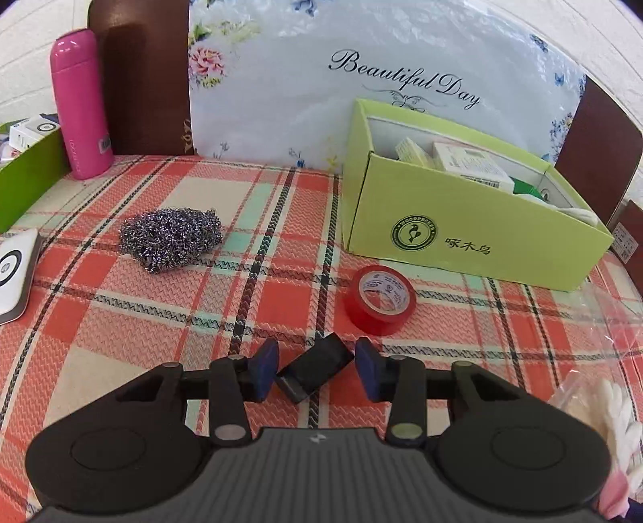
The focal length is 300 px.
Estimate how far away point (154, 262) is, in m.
0.180
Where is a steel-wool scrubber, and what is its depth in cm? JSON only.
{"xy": [171, 237], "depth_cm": 17.5}
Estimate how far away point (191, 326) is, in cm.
17.5
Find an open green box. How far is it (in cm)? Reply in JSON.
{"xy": [462, 241], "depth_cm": 21.7}
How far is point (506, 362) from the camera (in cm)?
18.7
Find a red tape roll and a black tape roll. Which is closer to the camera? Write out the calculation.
Red tape roll: pixel (380, 300), depth ≈ 20.0 cm
Black tape roll: pixel (316, 372), depth ≈ 14.1 cm
Comparison: 14.1 < 20.0
Closer to the camera: black tape roll
